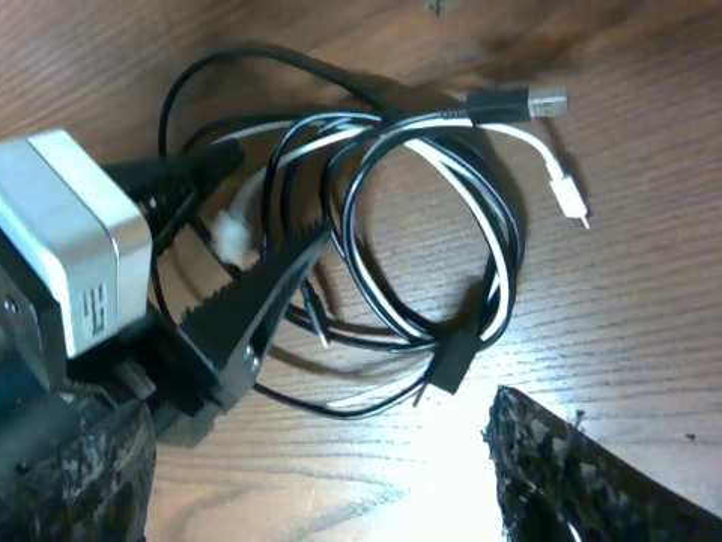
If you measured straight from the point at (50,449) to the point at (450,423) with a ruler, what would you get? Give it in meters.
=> 0.18 m.
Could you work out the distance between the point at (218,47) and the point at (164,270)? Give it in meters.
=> 0.13 m.
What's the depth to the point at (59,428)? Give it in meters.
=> 0.15 m.
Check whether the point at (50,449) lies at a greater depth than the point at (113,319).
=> Yes.
